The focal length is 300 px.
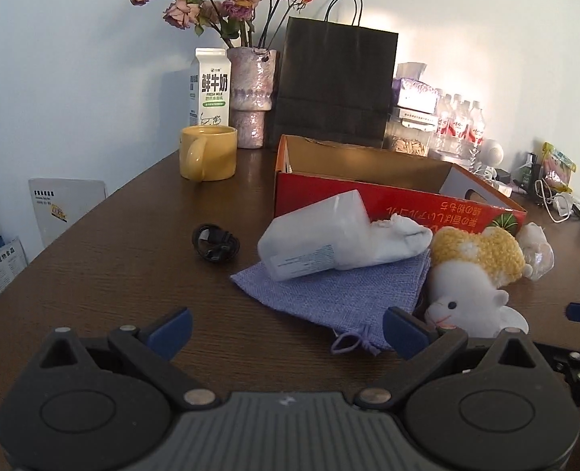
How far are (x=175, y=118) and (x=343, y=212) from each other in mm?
714

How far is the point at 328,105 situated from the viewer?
0.623 m

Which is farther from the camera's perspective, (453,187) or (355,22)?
(355,22)

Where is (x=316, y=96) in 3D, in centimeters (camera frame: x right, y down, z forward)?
(5.9, -31.1, 61.6)

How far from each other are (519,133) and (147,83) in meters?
1.140

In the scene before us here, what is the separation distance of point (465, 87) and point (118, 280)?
90.4 cm

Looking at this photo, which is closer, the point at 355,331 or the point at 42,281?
the point at 355,331

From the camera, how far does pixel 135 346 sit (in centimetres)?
7.8

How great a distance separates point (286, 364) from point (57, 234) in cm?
120.8

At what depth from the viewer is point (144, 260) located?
25.9 centimetres

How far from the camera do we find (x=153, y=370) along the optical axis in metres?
0.067

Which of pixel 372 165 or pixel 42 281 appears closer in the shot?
pixel 42 281

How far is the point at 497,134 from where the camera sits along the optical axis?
2.353 ft

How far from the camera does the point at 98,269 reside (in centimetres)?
23.6

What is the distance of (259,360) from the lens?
18.1cm

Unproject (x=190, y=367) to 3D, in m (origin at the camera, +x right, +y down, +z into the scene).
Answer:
(-0.062, 0.083, 0.167)

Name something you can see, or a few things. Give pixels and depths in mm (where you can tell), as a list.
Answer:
- yellow mug (207, 152): 427 mm
- black cable coil (215, 243)
- sock (399, 241): 214 mm
- purple cloth pouch (330, 289): 224 mm
- red cardboard box (394, 197): 294 mm

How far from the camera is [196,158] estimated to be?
0.392 metres
